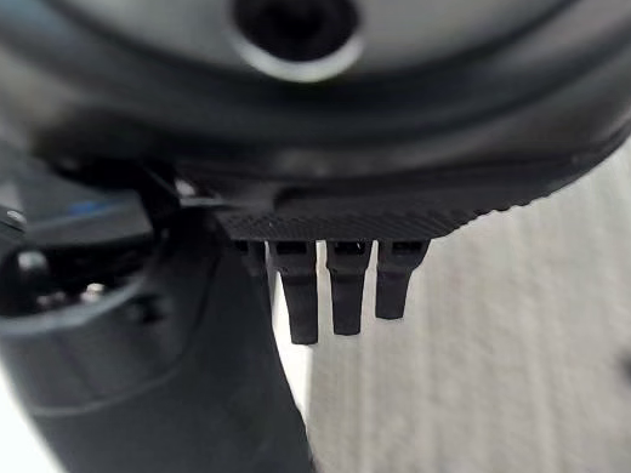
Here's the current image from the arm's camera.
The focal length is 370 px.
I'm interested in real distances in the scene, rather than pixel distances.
Question: Please give distance of point (533, 255) from point (472, 207).
Answer: around 538 millimetres

Question: I want to know how far point (534, 13) is from the camera.
Answer: around 44 millimetres

Question: For this image, determine the depth of point (472, 207).
Answer: around 69 millimetres

